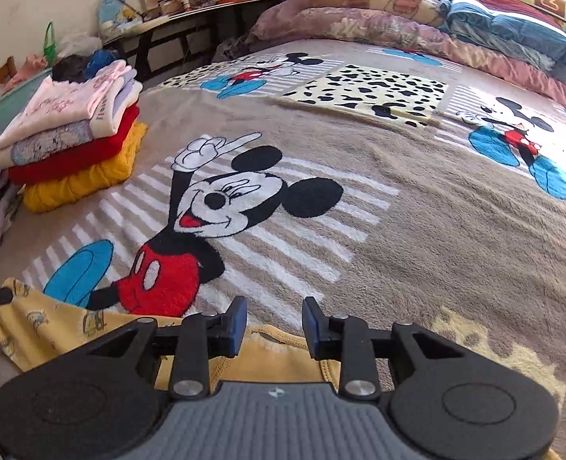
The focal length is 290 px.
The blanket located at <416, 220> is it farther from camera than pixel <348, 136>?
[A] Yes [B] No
[B]

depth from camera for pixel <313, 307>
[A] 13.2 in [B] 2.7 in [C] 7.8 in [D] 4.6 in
[D]

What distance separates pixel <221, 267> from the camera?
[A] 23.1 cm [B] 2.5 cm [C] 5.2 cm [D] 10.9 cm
[A]

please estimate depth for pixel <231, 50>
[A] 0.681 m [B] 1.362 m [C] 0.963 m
[B]

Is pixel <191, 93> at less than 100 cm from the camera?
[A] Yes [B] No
[A]

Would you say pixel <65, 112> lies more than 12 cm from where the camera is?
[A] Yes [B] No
[A]

